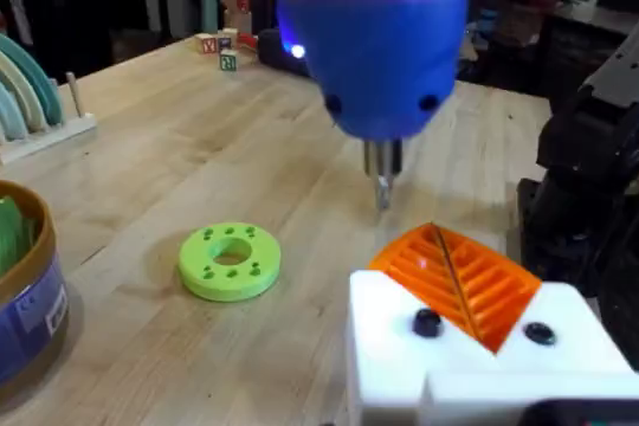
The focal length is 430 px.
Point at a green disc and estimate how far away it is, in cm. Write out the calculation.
Location: (230, 258)
Opposite edges: (179, 262), (279, 262)
Size in the image = 279 - 179 = 100 px
True size ≈ 8.5 cm
Distance from the camera = focal length × true size / size in the image = 430 × 8.5 / 100 = 36.5 cm
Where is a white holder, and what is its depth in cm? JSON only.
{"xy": [11, 149], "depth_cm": 49.1}
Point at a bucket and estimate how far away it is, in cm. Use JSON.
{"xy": [13, 314], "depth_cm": 23.8}
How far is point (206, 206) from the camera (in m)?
0.464
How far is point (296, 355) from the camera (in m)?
0.327
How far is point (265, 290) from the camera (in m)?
0.376
